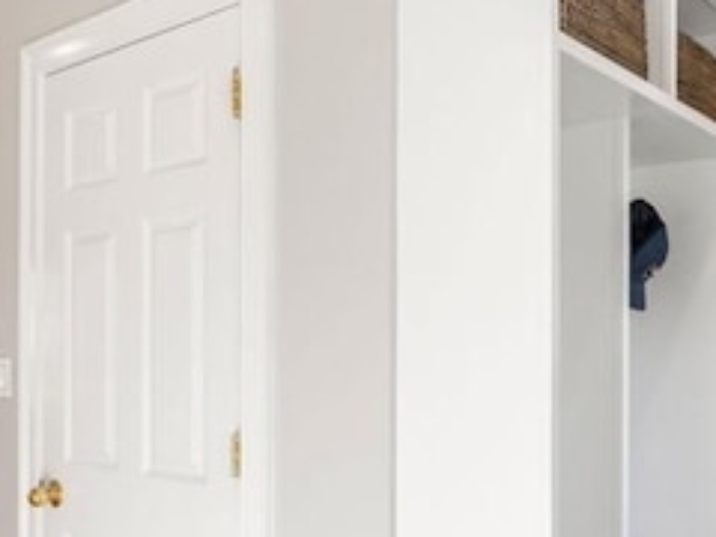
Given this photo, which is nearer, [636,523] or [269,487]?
[269,487]

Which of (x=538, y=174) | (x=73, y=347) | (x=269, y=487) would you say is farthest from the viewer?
(x=73, y=347)

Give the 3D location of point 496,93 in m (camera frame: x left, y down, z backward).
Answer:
(-0.23, -0.30, -1.66)

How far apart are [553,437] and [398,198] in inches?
20.4

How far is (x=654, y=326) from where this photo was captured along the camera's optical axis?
8.61 feet

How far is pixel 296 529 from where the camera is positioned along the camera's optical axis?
6.12ft

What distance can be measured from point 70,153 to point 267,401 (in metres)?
0.94

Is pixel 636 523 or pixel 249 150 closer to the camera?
pixel 249 150

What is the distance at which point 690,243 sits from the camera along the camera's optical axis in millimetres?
2581

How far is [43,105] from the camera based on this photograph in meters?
2.52

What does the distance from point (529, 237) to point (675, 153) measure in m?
1.04

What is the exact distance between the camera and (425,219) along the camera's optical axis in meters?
1.74

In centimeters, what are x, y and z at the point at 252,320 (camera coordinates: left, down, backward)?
(23, 11, -195)

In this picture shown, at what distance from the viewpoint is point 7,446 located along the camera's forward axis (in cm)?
258

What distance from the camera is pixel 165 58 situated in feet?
7.17

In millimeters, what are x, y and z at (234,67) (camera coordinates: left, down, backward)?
(272, -432, -2039)

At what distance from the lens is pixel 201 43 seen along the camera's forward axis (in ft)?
6.93

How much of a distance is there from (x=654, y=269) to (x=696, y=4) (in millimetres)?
668

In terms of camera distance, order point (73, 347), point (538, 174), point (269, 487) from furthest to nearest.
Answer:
point (73, 347)
point (269, 487)
point (538, 174)

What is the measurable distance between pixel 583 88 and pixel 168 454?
118 cm

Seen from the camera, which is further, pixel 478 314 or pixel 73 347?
pixel 73 347

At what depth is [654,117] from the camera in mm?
2096

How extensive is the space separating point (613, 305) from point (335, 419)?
667mm
